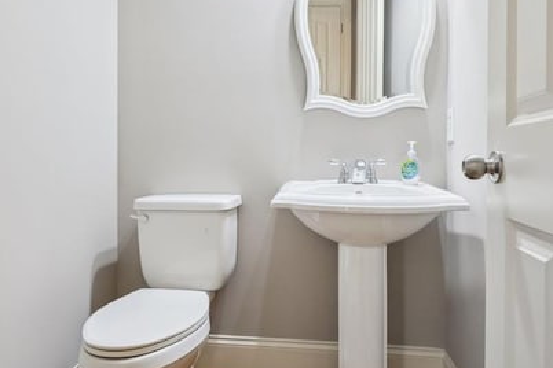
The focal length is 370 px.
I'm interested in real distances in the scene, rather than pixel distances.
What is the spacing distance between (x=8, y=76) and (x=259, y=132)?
90 centimetres

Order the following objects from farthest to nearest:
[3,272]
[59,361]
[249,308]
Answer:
[249,308]
[59,361]
[3,272]

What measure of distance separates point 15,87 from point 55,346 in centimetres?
89

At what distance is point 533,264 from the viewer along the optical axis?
0.60 m

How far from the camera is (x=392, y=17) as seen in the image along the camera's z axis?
1.51m

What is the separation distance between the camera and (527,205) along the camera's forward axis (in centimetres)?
60

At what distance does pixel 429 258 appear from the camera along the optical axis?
1584 mm

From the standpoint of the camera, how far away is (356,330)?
4.20 ft

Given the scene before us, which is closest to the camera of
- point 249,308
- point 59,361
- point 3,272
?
point 3,272

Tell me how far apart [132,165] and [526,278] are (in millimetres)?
1518

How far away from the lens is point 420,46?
1.49 m

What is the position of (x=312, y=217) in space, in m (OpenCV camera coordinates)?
(0.11, 0.10, 1.16)

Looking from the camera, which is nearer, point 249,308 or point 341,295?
point 341,295

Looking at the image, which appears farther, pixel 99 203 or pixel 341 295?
pixel 99 203

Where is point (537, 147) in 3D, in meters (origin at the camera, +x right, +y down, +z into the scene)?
(0.39, -0.06, 0.56)

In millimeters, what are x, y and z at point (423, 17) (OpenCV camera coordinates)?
(612, -701, 1479)

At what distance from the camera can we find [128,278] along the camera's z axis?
1.73 metres

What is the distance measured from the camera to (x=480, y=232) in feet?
3.97

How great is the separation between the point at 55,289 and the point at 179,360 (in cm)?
57

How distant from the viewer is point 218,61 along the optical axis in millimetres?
1593

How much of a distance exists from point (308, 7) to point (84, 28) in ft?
3.01

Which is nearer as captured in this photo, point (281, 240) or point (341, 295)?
point (341, 295)

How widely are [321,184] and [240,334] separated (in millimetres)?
766
